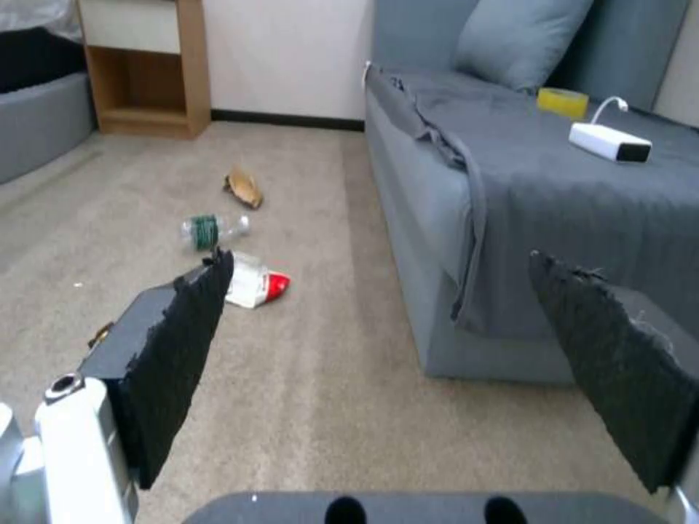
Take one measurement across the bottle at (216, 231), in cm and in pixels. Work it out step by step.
Real size ≈ 17.8 cm
Edge pixels: (181, 234), (249, 229)
Size in pixels = sqrt((249 - 181)^2 + (234 - 229)^2) = 68 px
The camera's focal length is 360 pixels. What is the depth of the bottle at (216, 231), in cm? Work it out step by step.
Distance from the camera = focal length * real size / size in pixels = 360 * 17.8 / 68 = 94.2 cm
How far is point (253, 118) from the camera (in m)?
1.907
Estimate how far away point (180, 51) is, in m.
1.488
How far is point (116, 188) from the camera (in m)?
1.156
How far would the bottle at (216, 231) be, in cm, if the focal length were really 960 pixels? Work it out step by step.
Distance from the camera = focal length * real size / size in pixels = 960 * 17.8 / 68 = 251.3 cm
